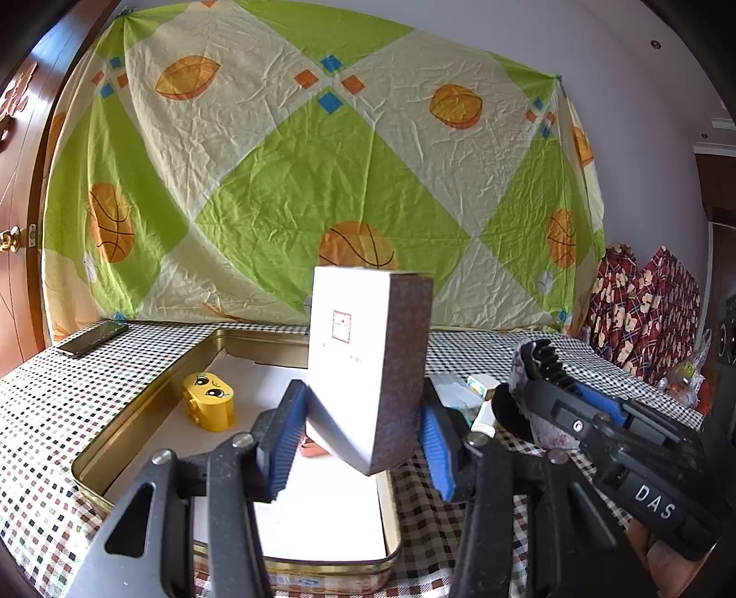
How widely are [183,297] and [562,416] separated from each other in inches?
22.37

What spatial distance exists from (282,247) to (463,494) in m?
0.468

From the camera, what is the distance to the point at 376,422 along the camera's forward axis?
3.51 inches

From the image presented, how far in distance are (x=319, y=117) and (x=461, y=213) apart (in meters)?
0.333

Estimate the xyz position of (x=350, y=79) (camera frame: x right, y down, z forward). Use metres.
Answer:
(-0.018, -0.450, 0.400)

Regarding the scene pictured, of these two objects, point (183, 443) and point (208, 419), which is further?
point (208, 419)

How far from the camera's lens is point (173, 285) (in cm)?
44.9

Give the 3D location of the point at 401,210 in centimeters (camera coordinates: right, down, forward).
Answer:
(7.7, -19.2, 49.3)

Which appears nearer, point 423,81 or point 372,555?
point 372,555

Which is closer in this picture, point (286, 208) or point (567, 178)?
point (286, 208)

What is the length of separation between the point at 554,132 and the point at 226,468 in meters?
0.913

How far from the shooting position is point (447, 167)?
48.8 cm

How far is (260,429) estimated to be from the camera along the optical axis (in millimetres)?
82

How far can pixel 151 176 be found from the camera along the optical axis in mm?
378

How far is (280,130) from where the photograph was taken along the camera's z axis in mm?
404

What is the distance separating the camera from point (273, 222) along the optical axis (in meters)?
0.451

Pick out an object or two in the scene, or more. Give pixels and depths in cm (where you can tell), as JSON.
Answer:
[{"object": "phone", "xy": [91, 337]}, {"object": "gold tin tray", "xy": [138, 414], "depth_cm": 16.6}]

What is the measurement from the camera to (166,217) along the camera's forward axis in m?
0.412
